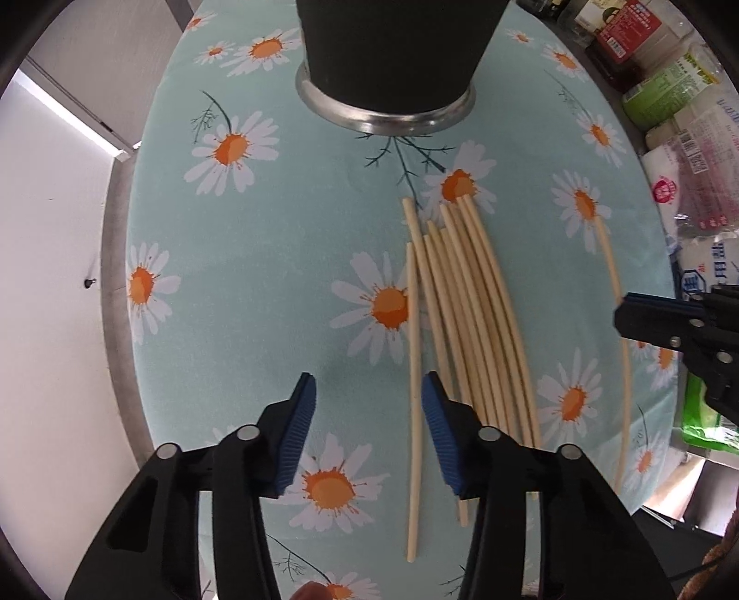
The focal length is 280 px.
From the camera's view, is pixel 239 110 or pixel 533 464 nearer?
pixel 533 464

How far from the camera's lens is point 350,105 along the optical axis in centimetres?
13.0

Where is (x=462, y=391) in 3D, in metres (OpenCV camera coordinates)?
(0.046, 0.042, 0.135)

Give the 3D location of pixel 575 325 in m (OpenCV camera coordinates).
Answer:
(0.125, 0.010, 0.143)

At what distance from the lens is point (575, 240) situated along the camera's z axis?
14.6 cm

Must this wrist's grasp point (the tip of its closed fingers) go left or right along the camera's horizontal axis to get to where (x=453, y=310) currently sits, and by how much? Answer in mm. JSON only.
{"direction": "right", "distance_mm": 41}

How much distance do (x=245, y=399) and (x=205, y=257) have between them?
7.8 centimetres

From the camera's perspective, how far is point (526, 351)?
0.462ft

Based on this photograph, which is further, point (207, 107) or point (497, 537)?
point (207, 107)

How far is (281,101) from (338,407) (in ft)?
0.604

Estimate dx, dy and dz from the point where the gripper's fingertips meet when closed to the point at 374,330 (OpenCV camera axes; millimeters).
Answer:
(2, -24, 6)

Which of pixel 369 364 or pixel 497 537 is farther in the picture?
pixel 369 364

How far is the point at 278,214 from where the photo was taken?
0.136 metres

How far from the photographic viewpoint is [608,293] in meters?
0.146

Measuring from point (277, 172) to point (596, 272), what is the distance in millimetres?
207

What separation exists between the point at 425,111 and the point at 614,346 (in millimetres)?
197

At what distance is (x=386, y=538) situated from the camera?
132 millimetres

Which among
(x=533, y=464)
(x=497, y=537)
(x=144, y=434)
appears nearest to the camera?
(x=497, y=537)

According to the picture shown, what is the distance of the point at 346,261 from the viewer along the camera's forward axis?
137 millimetres

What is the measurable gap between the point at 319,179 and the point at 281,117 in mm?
55

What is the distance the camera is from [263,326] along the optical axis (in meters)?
0.134

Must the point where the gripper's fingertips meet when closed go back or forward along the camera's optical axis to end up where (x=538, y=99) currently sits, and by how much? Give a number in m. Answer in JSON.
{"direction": "forward", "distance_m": 0.020}

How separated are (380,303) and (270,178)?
9.0 cm

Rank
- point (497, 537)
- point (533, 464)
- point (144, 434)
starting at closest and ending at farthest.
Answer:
point (497, 537)
point (533, 464)
point (144, 434)

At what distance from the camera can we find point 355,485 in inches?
5.22

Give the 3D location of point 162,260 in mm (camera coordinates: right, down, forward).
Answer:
(-121, -28, 131)

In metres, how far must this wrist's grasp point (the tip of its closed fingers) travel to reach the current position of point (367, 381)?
0.005
